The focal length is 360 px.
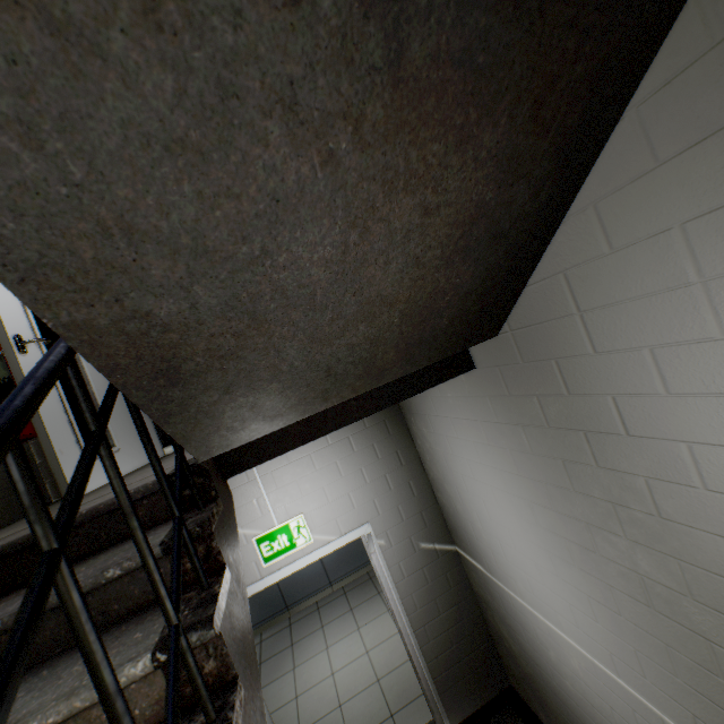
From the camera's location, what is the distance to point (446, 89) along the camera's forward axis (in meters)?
0.72

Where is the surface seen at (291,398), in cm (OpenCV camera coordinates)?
(-27, 14, 139)

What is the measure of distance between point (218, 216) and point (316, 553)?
3332 mm

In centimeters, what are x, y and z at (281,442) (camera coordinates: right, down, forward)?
(-41, 41, 183)

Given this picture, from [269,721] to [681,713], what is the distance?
9.89ft

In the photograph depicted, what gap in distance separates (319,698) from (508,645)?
2617 mm

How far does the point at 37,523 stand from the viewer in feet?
1.88

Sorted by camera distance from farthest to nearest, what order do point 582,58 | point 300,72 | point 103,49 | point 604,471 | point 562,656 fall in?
1. point 562,656
2. point 604,471
3. point 582,58
4. point 300,72
5. point 103,49

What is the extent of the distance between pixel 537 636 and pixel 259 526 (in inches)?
93.5

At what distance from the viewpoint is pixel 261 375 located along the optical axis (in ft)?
3.88

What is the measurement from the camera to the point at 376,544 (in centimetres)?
347

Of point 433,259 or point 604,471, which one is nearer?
point 433,259

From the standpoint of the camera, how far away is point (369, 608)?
5660 millimetres

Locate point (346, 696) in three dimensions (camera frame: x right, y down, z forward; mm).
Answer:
(-181, 3972, 4301)

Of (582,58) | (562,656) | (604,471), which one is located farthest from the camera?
(562,656)

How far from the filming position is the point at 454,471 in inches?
119

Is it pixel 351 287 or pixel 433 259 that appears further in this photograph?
pixel 433 259

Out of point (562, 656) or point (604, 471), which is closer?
point (604, 471)

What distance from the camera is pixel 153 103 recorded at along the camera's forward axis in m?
0.53

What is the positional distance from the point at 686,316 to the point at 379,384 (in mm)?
1077

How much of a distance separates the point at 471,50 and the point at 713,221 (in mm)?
753

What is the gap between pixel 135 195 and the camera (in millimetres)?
614

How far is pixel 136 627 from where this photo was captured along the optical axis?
1.08 meters
